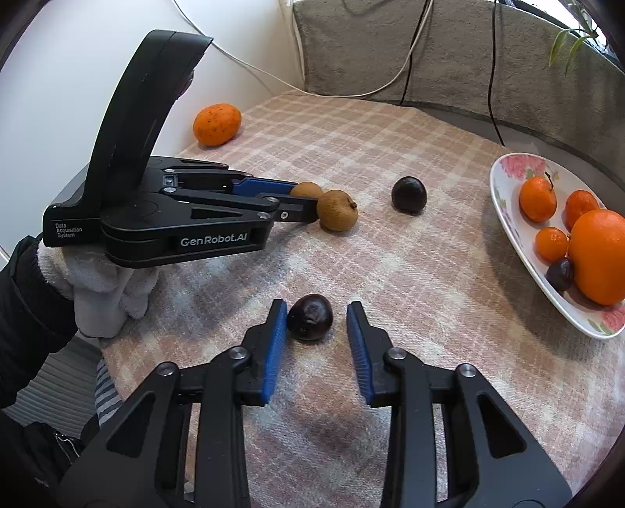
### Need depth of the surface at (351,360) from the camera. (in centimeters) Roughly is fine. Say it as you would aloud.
eleven centimetres

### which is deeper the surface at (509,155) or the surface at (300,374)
the surface at (509,155)

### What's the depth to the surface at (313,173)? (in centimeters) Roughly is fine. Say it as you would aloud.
twenty-two centimetres

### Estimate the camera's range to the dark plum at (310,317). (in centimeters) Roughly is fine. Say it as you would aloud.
eleven centimetres

